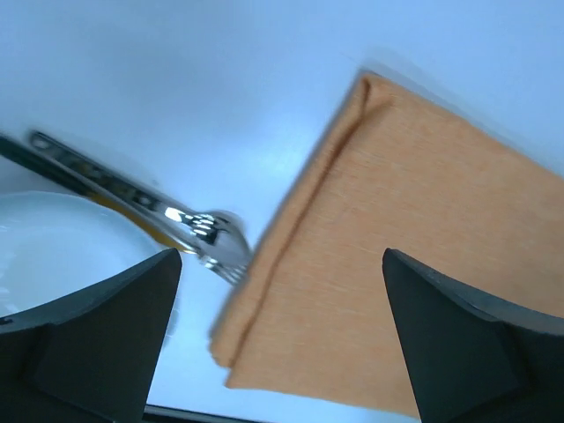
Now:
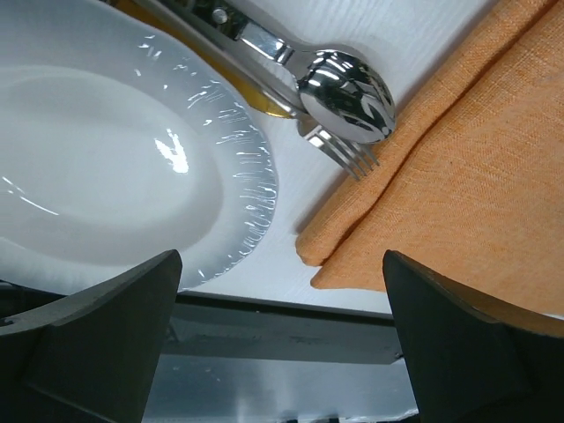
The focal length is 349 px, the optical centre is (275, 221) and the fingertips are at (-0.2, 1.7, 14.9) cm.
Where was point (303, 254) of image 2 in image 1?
[215, 355]
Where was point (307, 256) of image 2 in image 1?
[217, 356]
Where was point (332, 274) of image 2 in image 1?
[239, 372]
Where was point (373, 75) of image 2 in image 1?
[232, 226]
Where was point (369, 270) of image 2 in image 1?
[267, 368]
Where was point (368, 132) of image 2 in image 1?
[238, 259]
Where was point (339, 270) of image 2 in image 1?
[244, 368]
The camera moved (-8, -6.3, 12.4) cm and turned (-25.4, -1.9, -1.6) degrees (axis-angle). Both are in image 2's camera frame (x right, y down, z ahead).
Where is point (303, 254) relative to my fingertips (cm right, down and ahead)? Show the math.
Match in image 1: (215, 355)
Lens distortion: small
Without the rotation = (215, 355) rotated by (25.4, 1.9, 1.6) degrees = (229, 193)
Shift in x = 229 - 303 = -74 px
Pixels from centre = 229 - 275 = -46 px
Depth = (focal length * move right - pixels from centre * move ahead) / shift = (349 * (-8) - (-46) * 12.4) / (-74) = (-2792 - (-570.4)) / (-74) = -2221.6 / (-74) = 30.0 cm
Right of the camera = (x - centre x) * depth / focal length = (303 - 275) * 30.0 / 349 = 2.4 cm
Down from the camera = (y - centre y) * depth / focal length = (254 - 221) * 30.0 / 349 = 2.8 cm
From the fingertips = (right, down, depth) - fingertips = (2.4, 2.8, 30.0) - (-0.2, 1.7, 14.9) = (2.6, 1.1, 15.1) cm
Between the fingers? no
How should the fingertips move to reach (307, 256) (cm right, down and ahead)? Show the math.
Match in image 1: (217, 356)
Lens distortion: small
Without the rotation = (217, 356) rotated by (25.4, 1.9, 1.6) degrees = (231, 193)
Shift in x = 231 - 307 = -76 px
Pixels from centre = 231 - 275 = -44 px
Depth = (focal length * move right - pixels from centre * move ahead) / shift = (349 * (-8) - (-44) * 12.4) / (-76) = (-2792 - (-545.6)) / (-76) = -2246.4 / (-76) = 29.6 cm
Right of the camera = (x - centre x) * depth / focal length = (307 - 275) * 29.6 / 349 = 2.7 cm
Down from the camera = (y - centre y) * depth / focal length = (256 - 221) * 29.6 / 349 = 3.0 cm
From the fingertips = (right, down, depth) - fingertips = (2.7, 3.0, 29.6) - (-0.2, 1.7, 14.9) = (2.9, 1.3, 14.7) cm
Between the fingers? no
